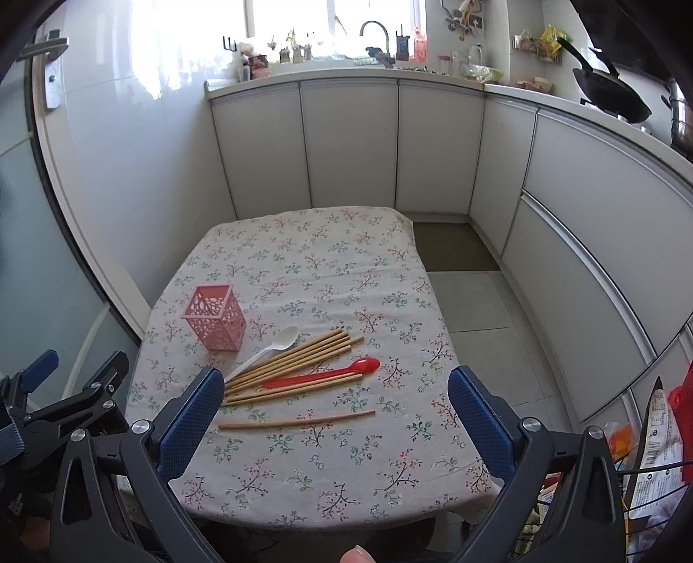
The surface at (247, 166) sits 109.1 centimeters from the camera.
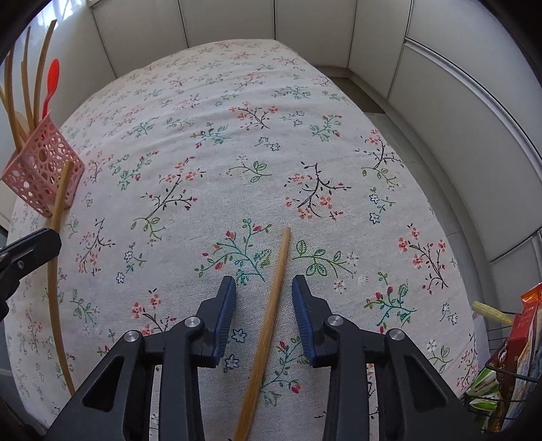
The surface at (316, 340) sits 7.2 centimeters from the camera.
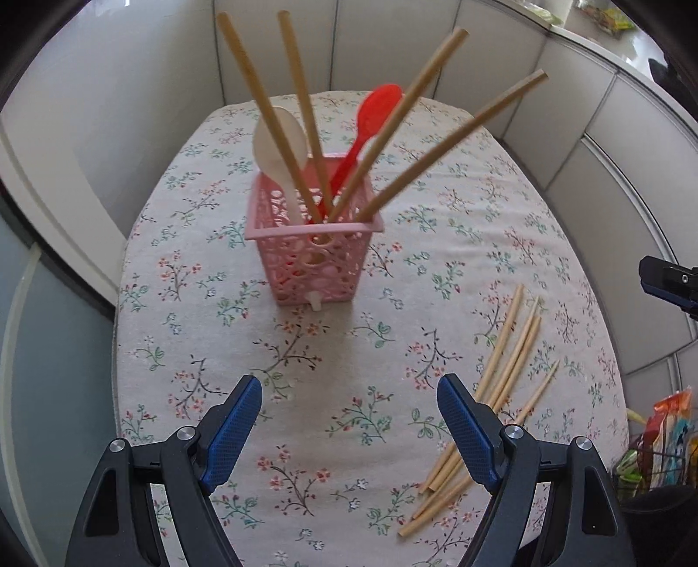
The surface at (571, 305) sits 26.8 centimeters from the camera.
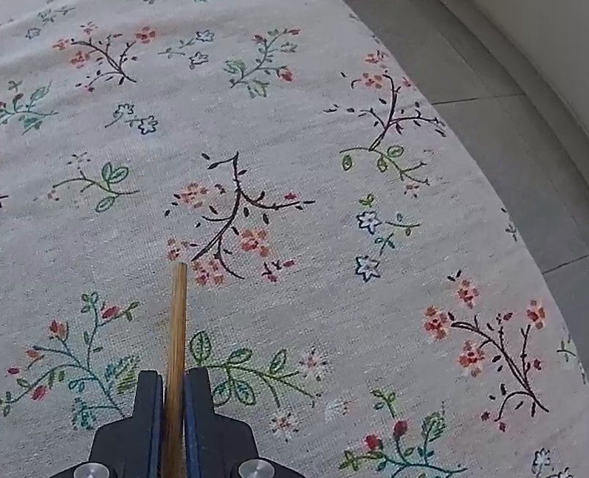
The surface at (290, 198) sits 17.0 centimeters from the camera.
